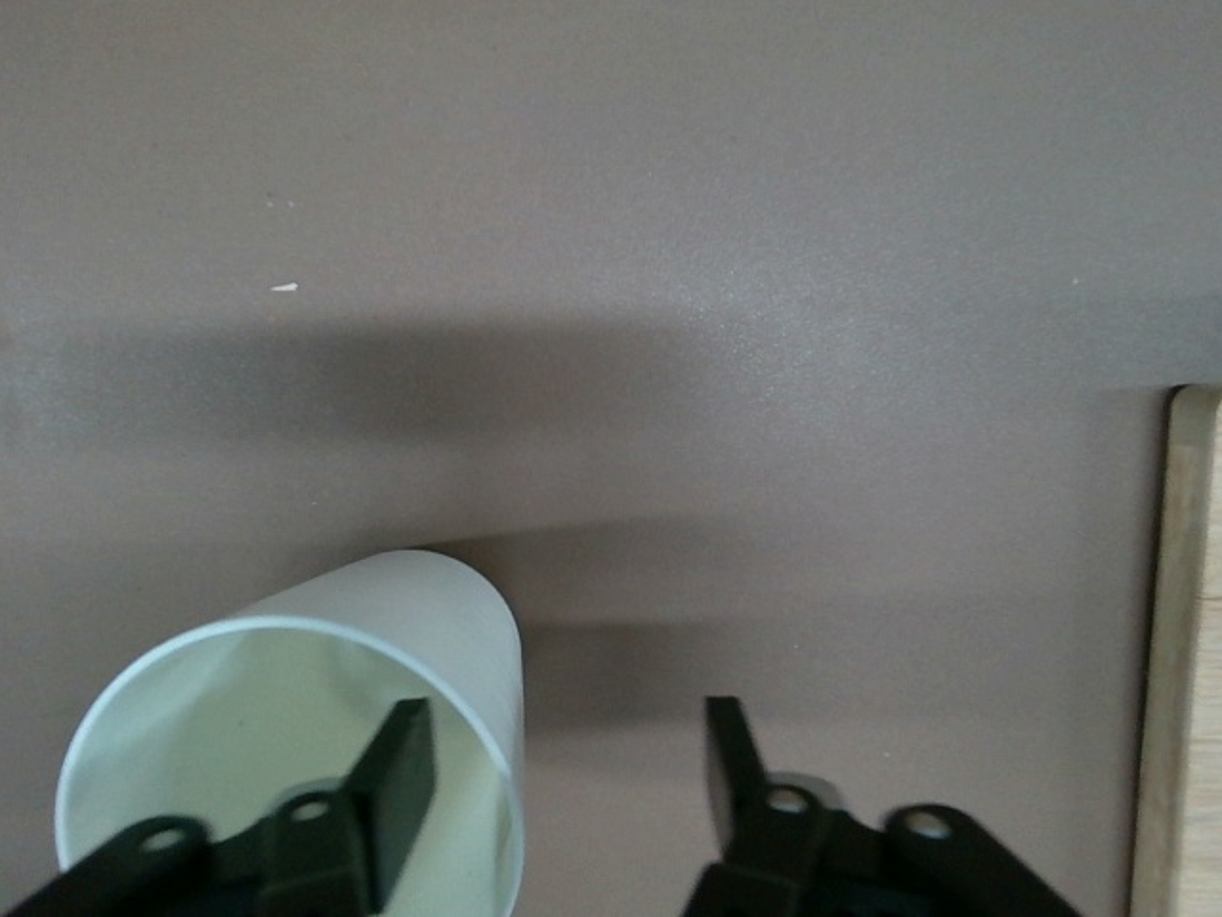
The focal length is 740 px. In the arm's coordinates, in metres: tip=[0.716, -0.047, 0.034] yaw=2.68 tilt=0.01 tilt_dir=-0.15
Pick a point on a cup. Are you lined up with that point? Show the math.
Cup: at (260, 702)
Spot straight below the gripper: (575, 667)
Offset right in the image: about -0.071 m
Offset up in the image: about 0.004 m
Image right, in the arm's axes = (cos(yaw), sin(yaw)) = (cos(2.68), sin(2.68)) = (-0.895, 0.445)
Image up, in the arm's axes = (-sin(yaw), cos(yaw)) = (-0.445, -0.895)
Move = offset right * image right + offset up * image up = -0.071 * (-0.895, 0.445) + 0.004 * (-0.445, -0.895) = (0.062, -0.035) m
Target = tip + move = (0.716, -0.047) + (0.062, -0.035) = (0.778, -0.082) m
Distance to move = sqrt(0.062^2 + (-0.035)^2) = 0.071 m
Lined up (within 0.02 m)? 0.071 >= 0.02, so no
